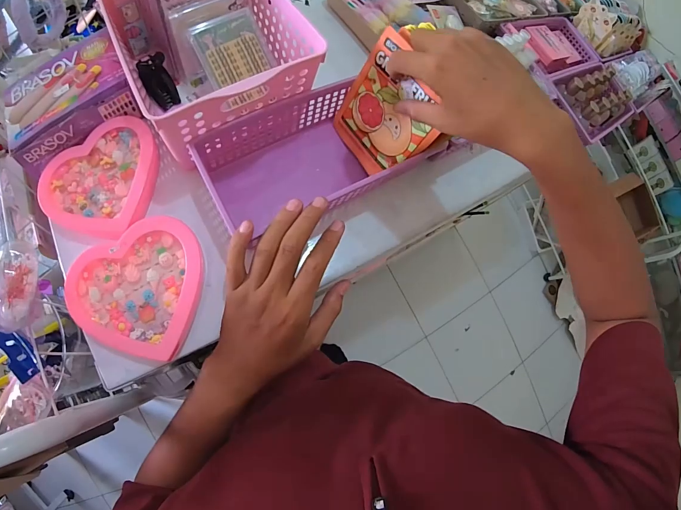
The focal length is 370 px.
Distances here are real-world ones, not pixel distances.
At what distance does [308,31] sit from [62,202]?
318mm

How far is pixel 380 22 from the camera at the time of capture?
16.66 inches

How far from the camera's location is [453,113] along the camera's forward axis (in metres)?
0.266

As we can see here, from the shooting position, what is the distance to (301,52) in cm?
34.3

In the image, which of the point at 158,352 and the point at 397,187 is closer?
the point at 158,352

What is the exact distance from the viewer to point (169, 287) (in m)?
0.330

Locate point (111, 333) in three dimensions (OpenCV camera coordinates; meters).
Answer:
(-0.218, 0.078, 0.299)

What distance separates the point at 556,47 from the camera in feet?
1.596

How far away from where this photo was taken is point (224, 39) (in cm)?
35.1

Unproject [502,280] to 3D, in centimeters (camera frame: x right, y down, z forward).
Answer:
(77.5, 12.2, 163.9)

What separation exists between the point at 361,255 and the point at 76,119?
0.350m

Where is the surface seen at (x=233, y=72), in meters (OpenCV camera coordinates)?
(-0.116, -0.207, 0.366)

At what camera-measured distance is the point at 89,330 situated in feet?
0.960

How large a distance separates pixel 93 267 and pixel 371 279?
3.943 feet

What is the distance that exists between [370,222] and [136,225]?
248 mm

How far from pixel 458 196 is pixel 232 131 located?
27.4 centimetres

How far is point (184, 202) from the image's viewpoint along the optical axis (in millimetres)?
374

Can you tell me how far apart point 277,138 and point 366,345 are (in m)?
1.157

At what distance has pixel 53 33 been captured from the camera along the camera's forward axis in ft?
1.178

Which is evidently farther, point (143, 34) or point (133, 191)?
point (143, 34)
